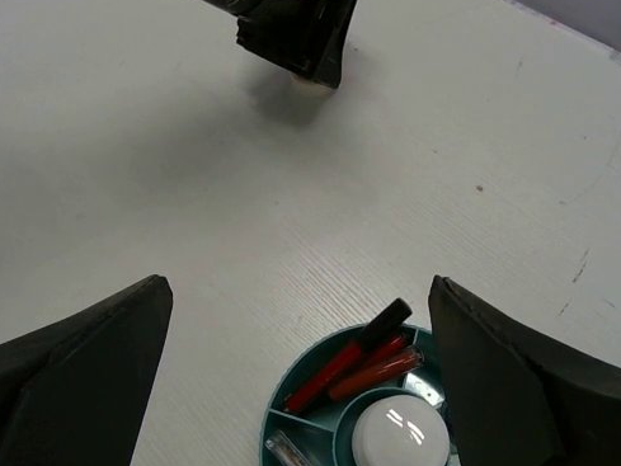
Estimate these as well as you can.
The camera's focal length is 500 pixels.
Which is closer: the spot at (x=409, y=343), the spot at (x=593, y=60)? spot at (x=409, y=343)
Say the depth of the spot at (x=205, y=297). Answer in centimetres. 42.9
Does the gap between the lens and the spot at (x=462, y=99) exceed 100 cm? No.
